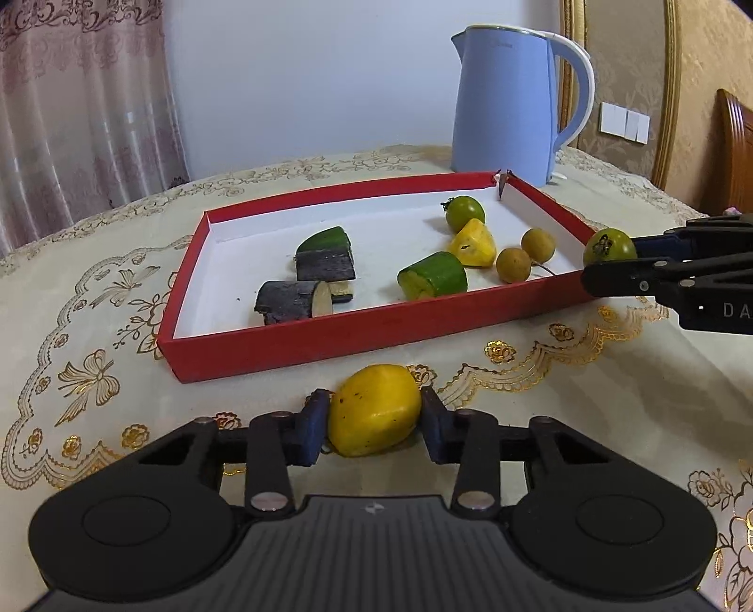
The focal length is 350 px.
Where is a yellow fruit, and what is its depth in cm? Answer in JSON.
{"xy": [373, 409], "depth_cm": 13.2}
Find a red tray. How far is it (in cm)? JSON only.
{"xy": [329, 336], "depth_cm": 18.1}
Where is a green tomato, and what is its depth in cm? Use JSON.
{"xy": [464, 213], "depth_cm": 28.9}
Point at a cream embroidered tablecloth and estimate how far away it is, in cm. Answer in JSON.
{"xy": [94, 329], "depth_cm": 22.2}
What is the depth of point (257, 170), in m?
0.516
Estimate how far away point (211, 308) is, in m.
0.236
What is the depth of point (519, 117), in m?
0.385
